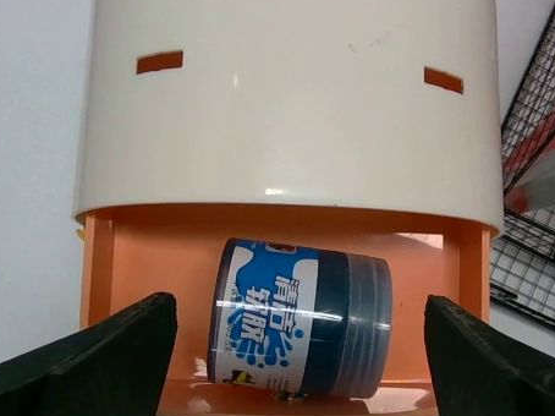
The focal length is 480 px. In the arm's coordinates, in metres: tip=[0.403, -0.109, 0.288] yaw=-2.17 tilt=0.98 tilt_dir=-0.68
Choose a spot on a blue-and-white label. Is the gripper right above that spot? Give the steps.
Blue-and-white label: pixel (300, 333)
Spot straight below the gripper: (290, 304)
Gap right in the picture: about 0.004 m
Gap up in the picture: about -0.012 m
Picture right, in the arm's axes = (cos(yaw), sin(yaw)) = (cos(-2.17), sin(-2.17)) = (-0.564, -0.826)
Picture up, in the arm's axes = (-sin(yaw), cos(yaw)) = (0.826, -0.564)
Move = gap right * picture right + gap up * picture up = 0.004 * (-0.564, -0.826) + (-0.012) * (0.826, -0.564) = (-0.012, 0.003) m
Target = tip + move = (0.403, -0.109) + (-0.012, 0.003) = (0.391, -0.106) m
Length of the move = sqrt((-0.012)^2 + 0.003^2) = 0.012 m
Lined up (within 0.02 m)? 0.012 < 0.02, so yes
